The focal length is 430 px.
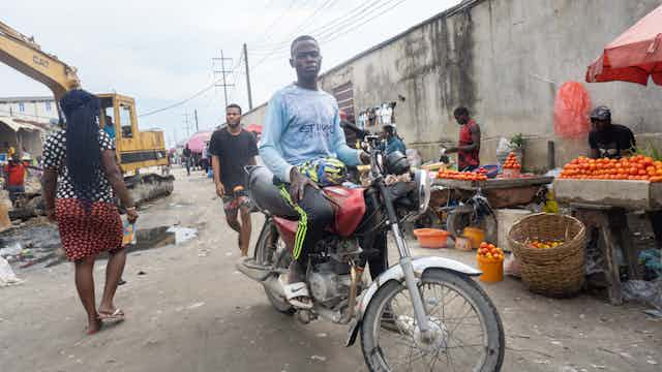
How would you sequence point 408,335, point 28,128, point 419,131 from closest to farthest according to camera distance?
point 408,335
point 419,131
point 28,128

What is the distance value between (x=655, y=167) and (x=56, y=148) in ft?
17.5

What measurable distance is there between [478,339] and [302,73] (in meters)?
2.11

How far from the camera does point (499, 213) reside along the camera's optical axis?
18.8ft

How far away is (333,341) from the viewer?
10.9 feet

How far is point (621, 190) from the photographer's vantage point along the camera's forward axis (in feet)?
12.7

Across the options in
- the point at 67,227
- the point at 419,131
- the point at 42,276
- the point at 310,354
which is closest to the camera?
the point at 310,354

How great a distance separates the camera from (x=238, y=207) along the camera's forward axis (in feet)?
19.3

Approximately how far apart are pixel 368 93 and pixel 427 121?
348 centimetres

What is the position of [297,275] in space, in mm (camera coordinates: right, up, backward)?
(-240, -639, -3062)

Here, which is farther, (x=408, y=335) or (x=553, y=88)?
(x=553, y=88)

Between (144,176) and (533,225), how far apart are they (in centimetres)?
1462

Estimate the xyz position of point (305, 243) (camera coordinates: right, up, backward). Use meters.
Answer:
(-0.17, -0.38, -2.81)

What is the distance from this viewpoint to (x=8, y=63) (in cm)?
1003

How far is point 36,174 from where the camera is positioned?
22016mm

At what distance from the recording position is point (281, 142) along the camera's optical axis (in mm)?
3164

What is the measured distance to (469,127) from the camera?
7.17 m

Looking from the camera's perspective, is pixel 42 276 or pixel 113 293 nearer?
pixel 113 293

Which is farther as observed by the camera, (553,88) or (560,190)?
(553,88)

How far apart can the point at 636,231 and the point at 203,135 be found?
27031 millimetres

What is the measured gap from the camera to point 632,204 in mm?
3789

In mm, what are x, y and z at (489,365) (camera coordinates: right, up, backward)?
(821, -928, -2217)

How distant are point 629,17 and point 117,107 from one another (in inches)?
526
